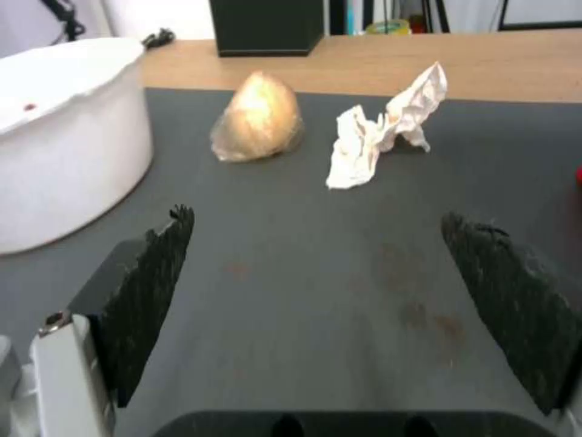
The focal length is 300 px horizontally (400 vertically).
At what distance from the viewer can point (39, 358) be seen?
61mm

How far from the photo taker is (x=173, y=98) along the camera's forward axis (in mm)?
480

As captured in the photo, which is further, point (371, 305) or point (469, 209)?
point (469, 209)

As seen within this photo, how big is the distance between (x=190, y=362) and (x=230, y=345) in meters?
0.026

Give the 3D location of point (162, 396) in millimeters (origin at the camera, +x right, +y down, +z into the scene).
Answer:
(-77, 81, 175)

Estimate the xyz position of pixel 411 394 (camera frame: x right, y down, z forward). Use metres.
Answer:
(0.067, 0.073, 0.160)

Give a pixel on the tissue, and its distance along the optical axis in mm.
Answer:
(379, 130), 288 mm

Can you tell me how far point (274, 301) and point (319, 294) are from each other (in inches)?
1.28

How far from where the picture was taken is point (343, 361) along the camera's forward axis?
6.95 inches

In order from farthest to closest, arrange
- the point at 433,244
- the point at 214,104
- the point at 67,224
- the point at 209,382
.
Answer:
the point at 214,104 > the point at 67,224 > the point at 433,244 > the point at 209,382

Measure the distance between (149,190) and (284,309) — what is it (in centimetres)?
19.5

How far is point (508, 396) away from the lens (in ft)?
0.506

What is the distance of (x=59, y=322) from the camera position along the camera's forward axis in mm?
67

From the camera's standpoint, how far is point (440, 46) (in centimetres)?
51.7

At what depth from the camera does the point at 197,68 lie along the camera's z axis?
0.583 m

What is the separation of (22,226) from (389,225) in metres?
0.315

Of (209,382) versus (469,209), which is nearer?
(209,382)

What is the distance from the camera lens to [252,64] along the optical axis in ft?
1.839
